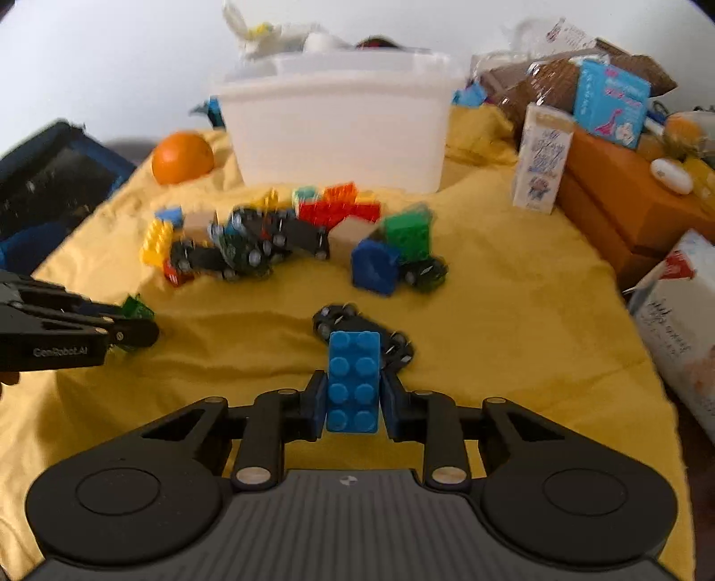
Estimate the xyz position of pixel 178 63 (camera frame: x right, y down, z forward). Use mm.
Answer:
(-466, -619, 598)

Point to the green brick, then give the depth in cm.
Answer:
(136, 308), 19.3 cm

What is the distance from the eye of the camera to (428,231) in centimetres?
23.1

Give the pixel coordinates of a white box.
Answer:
(679, 322)

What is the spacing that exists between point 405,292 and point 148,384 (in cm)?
19.2

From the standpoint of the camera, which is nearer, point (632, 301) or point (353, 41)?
point (632, 301)

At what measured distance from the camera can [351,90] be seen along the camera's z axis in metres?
0.262

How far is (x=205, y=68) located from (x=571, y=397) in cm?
94.6

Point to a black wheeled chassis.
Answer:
(366, 325)

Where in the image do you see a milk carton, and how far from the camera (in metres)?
[542,158], 0.296 metres

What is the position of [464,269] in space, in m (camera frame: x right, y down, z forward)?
(0.085, -0.026, 0.257)

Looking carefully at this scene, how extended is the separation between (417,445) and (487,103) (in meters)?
0.496

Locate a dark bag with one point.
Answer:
(49, 183)

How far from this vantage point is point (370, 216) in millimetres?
283

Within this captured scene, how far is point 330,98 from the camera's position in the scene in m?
0.272

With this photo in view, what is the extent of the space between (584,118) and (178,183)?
53.5cm

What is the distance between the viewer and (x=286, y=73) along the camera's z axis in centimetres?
38.7

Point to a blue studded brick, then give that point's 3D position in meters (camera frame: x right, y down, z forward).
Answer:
(354,380), at (-0.002, 0.030, 0.127)

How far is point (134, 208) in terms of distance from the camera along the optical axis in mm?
338

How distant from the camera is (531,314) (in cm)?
21.7

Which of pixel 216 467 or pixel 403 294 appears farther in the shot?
pixel 403 294

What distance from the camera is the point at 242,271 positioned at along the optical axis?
0.247 meters

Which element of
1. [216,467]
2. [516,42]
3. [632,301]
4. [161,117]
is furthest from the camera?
[161,117]
